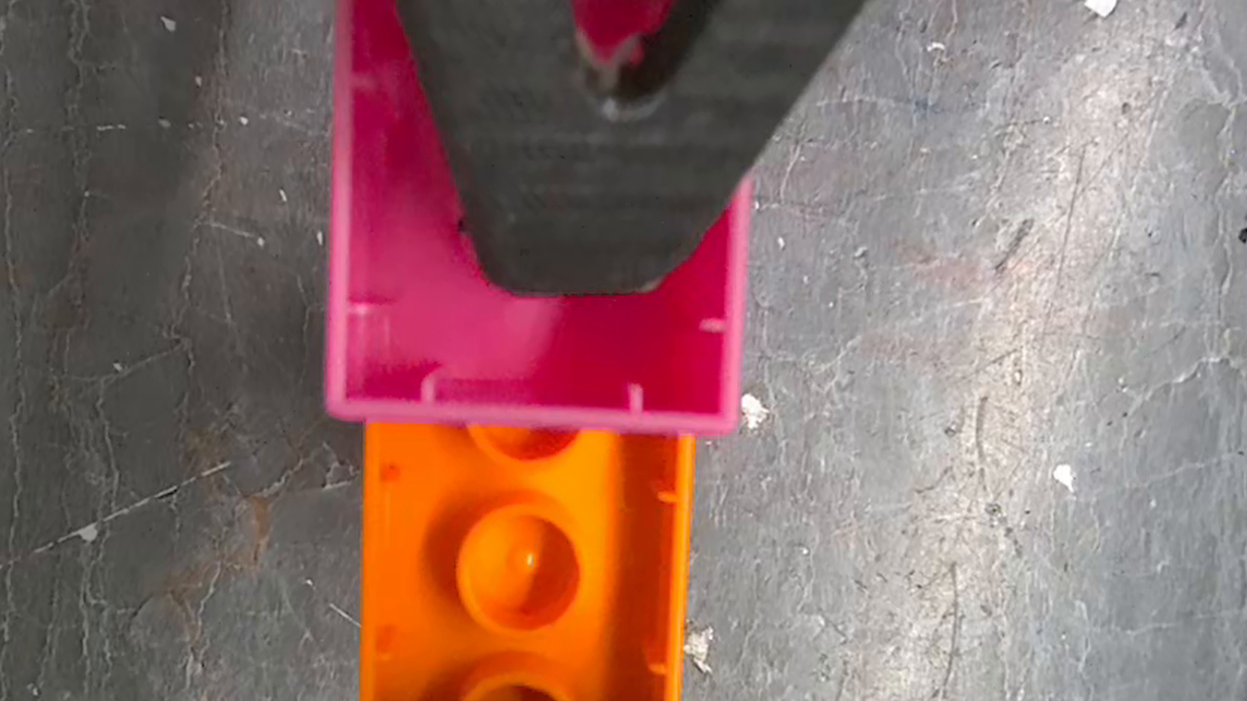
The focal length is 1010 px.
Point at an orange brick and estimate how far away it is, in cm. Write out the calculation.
Pixel: (519, 526)
Endpoints: (363, 578), (683, 590)
Size in the image = √((683 − 363)² + (590 − 578)²) = 320 px
Physical size ≈ 3.2 cm
Distance = focal length × physical size ÷ size in the image = 1010 × 3.2 ÷ 320 = 10.1 cm
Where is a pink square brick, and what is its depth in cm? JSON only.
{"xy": [439, 351], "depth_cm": 8.7}
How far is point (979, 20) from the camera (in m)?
0.219
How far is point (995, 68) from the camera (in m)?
0.220
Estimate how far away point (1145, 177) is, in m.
0.222
